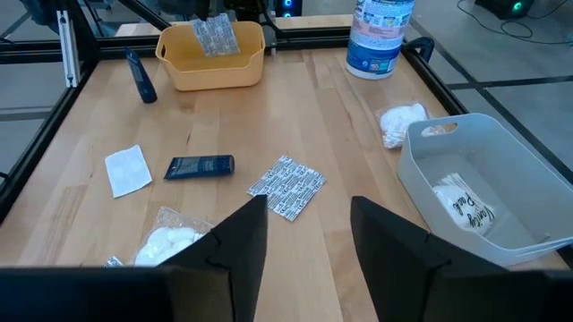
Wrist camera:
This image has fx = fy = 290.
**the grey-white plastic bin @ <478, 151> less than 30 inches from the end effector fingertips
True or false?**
true

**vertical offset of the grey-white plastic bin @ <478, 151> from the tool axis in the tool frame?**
down by 3.5 inches

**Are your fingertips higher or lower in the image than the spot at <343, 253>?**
higher

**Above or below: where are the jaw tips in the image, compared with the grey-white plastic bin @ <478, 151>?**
below

